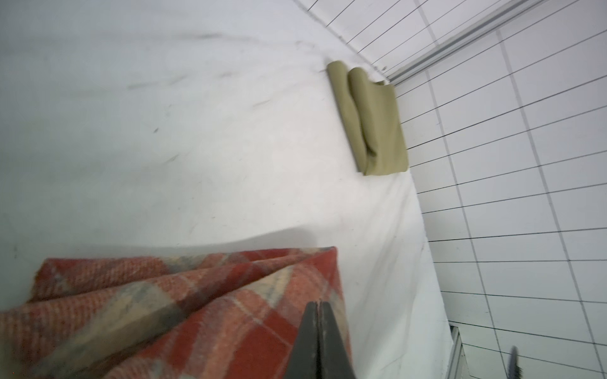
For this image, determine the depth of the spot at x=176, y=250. 0.153 m
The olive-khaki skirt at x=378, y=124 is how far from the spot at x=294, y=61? 0.179 m
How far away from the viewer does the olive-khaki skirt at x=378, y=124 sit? 0.383 m
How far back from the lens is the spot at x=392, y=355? 0.316 m
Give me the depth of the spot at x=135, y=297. 0.116 m
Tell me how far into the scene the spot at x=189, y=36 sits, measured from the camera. 0.195 m
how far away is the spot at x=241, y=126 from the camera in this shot 0.214 m
